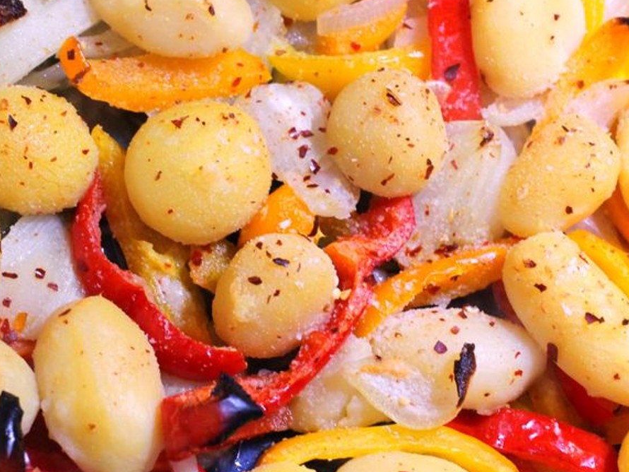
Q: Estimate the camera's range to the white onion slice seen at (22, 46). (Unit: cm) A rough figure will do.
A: roughly 50 cm
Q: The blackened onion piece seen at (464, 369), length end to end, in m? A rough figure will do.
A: roughly 0.02 m
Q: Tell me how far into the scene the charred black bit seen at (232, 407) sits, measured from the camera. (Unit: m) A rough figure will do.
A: roughly 0.45 m
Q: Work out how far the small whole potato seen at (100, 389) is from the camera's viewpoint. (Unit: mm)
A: roughly 451 mm
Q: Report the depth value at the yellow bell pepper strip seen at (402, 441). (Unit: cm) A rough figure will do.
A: roughly 49 cm
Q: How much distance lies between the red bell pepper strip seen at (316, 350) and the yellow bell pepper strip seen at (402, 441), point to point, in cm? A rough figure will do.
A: roughly 4 cm
